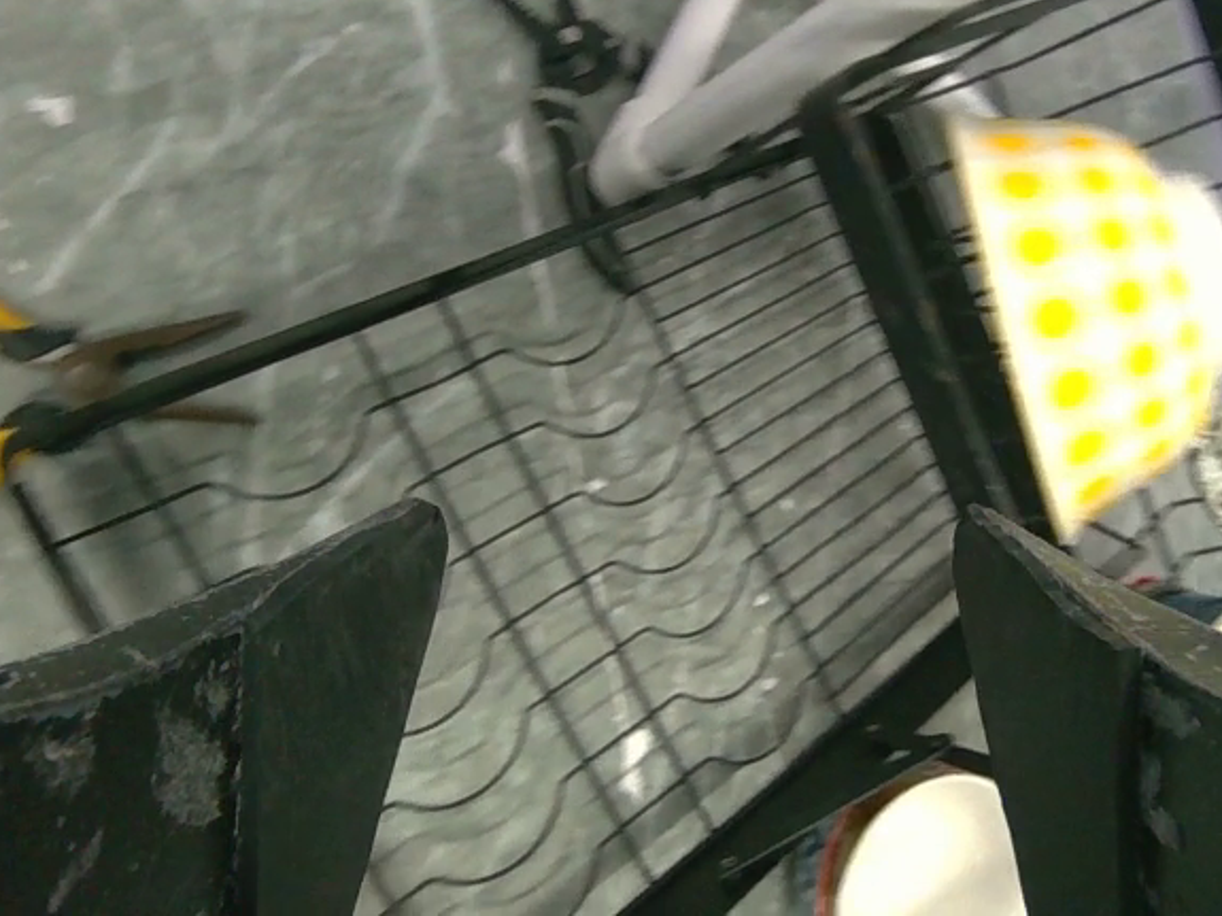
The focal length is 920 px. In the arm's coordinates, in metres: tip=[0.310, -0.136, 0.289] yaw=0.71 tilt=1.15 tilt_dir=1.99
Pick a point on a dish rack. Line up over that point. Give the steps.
Dish rack: pixel (700, 449)
Where the gripper would land: (360, 552)
Offset right in the image ≈ 0.162 m
Offset up in the image ≈ 0.056 m
Image right, in the arm's axes = (cos(yaw), sin(yaw)) = (cos(0.71), sin(0.71)) = (0.758, 0.652)
Image up, in the arm's axes = (-sin(yaw), cos(yaw)) = (-0.652, 0.758)
Move = offset right × image right + offset up × image up = 0.162 × (0.758, 0.652) + 0.056 × (-0.652, 0.758) = (0.086, 0.148) m
New position = tip + move = (0.310, -0.136) + (0.086, 0.148) = (0.396, 0.012) m
Length of the move = √(0.086² + 0.148²) = 0.171 m
Lined up already (within 0.02 m)? 0.171 ≥ 0.02, so no
